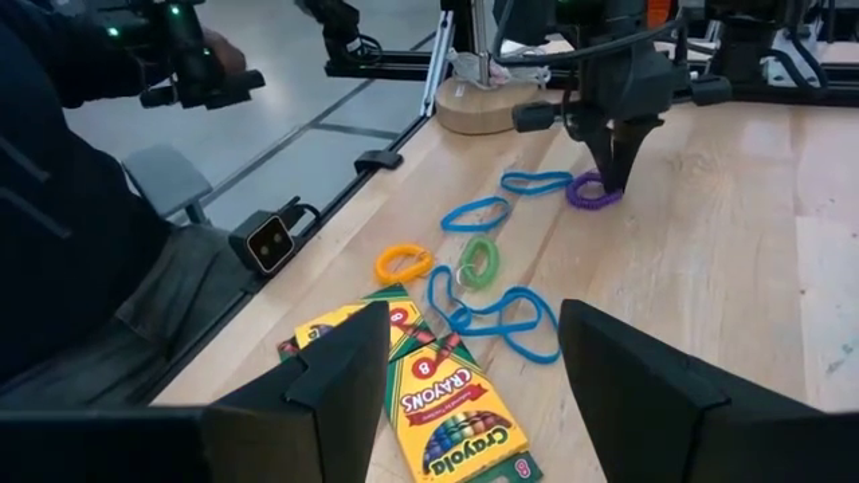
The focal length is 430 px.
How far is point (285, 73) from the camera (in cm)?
348.3
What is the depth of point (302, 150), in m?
2.493
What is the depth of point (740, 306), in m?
0.319
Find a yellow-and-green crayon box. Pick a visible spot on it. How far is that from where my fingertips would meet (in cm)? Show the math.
Where the fingertips would meet: pixel (473, 317), depth ≈ 10.9 cm
Yellow-and-green crayon box: pixel (461, 435), depth ≈ 27.4 cm
Forward = object depth − fingertip depth = 27.4 − 10.9 = 16.5 cm
Right of the fingertips ≈ 0.8 cm
Down from the fingertips ≈ 10.3 cm
Total distance = √(forward² + right² + down²) = √(16.5² + 0.8² + 10.3²) = 19.5 cm
